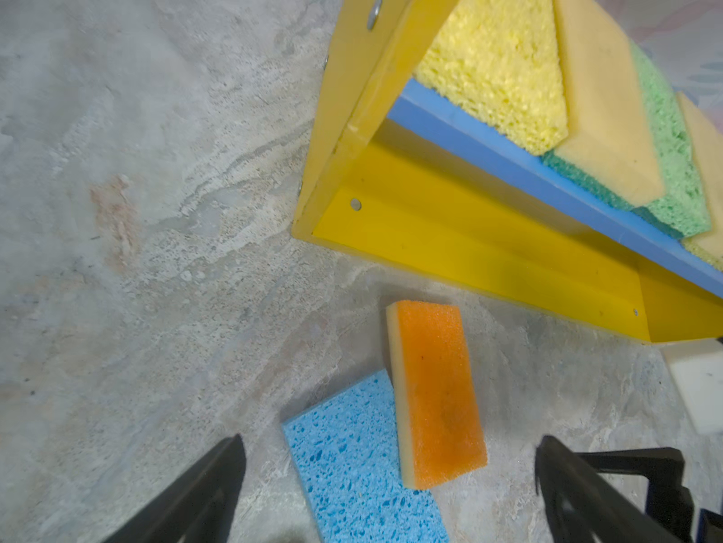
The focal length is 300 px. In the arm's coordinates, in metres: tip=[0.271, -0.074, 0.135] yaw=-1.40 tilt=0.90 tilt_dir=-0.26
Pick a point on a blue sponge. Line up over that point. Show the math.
Blue sponge: at (357, 465)
Spot straight below the gripper: (302, 423)
Offset right in the picture ≈ 0.037 m
Offset up in the picture ≈ -0.025 m
Picture right, in the arm's axes = (cos(yaw), sin(yaw)) = (cos(-1.40), sin(-1.40)) = (0.170, -0.985)
Picture up, in the arm's axes = (-sin(yaw), cos(yaw)) = (0.985, 0.170)
Move = offset right × picture right + offset up × picture up = 0.037 × (0.170, -0.985) + (-0.025) × (0.985, 0.170) = (-0.018, -0.041) m
Target = tip + move = (0.271, -0.074) + (-0.018, -0.041) = (0.253, -0.115) m
Distance to move = √((-0.018)² + (-0.041)²) = 0.045 m
Lined up before the move (within 0.02 m)? 0.045 ≥ 0.02, so no
